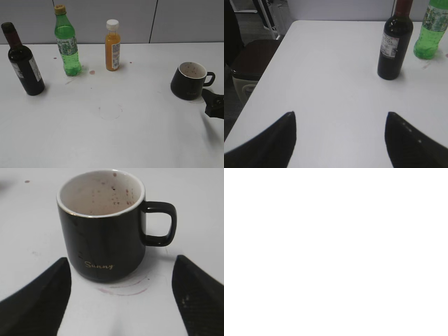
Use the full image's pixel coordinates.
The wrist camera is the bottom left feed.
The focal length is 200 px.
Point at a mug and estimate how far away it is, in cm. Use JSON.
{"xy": [102, 230], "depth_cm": 16.2}
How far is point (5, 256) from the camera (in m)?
0.24
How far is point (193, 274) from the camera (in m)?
0.10
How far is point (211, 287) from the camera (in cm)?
8.5
